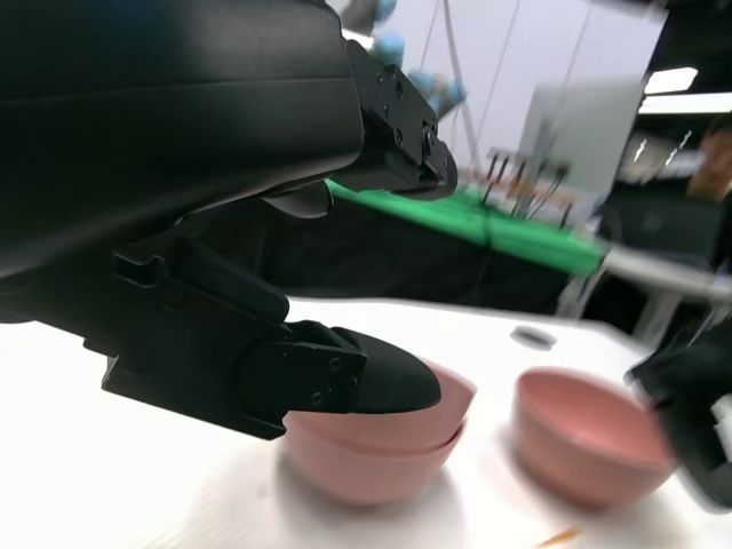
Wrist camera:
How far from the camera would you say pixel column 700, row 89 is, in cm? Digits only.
280.0
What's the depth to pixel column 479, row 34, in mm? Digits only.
2021
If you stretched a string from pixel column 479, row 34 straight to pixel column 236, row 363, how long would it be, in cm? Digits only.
227.4
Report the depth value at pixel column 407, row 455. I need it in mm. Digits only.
230
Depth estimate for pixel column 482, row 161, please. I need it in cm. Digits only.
213.3
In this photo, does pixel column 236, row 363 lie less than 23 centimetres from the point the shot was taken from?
Yes
